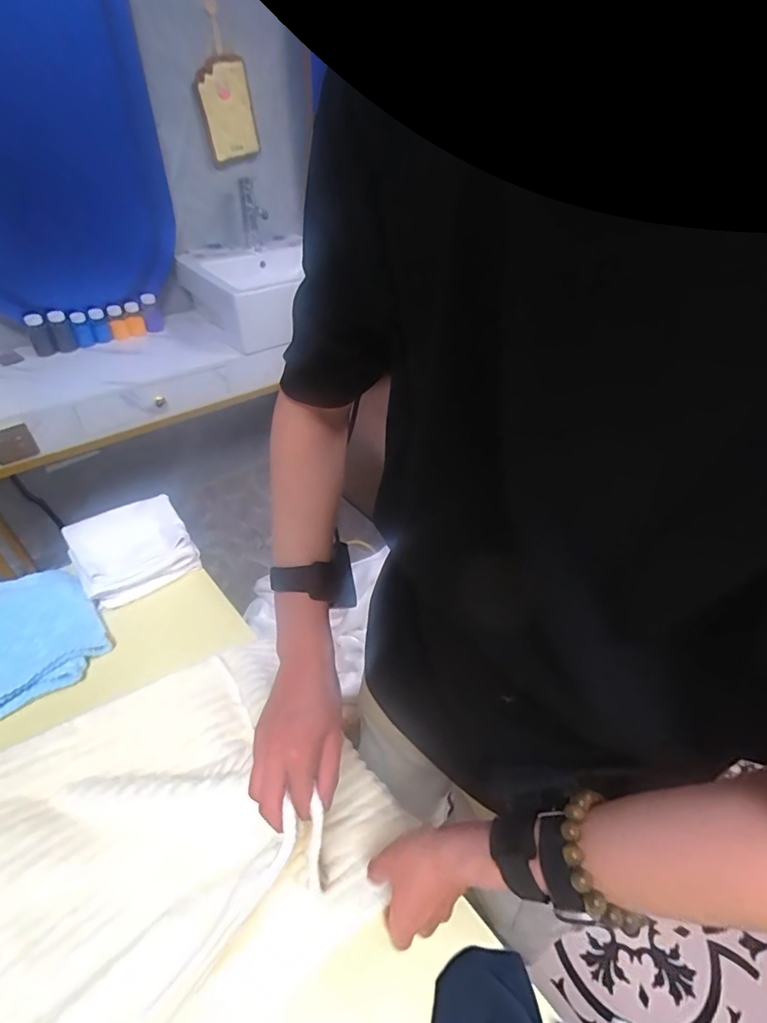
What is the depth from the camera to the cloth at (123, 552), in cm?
80.0
